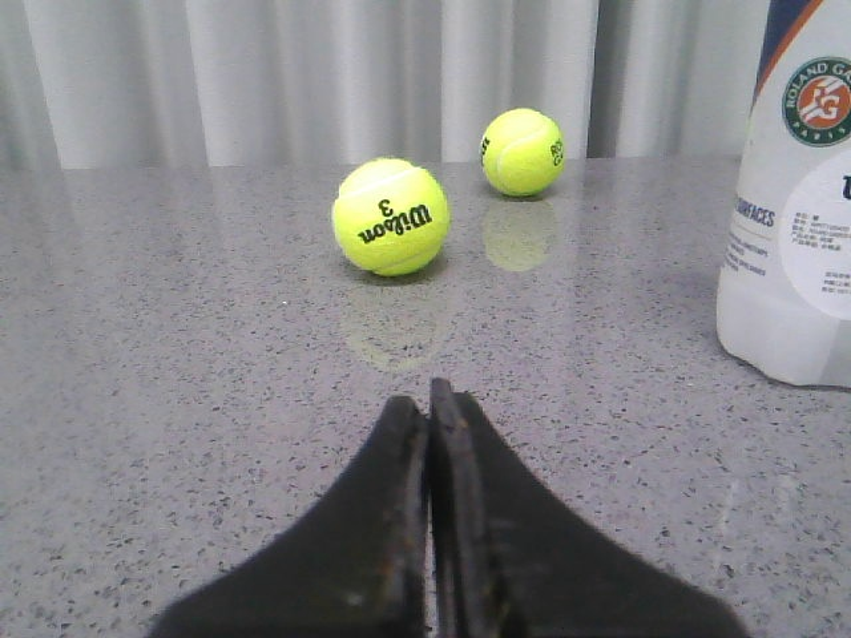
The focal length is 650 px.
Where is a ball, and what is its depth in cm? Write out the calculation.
Position in the image: (391, 218)
Endpoints: (371, 271), (410, 163)
Span in pixels = sqrt((410 - 371)^2 + (271 - 163)^2) = 115 px
Real span: about 6.7 cm
Depth = focal length * real span / span in pixels = 650 * 6.7 / 115 = 37.9 cm
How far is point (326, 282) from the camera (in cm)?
39.0
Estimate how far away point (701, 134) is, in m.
0.664
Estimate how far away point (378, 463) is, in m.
0.092
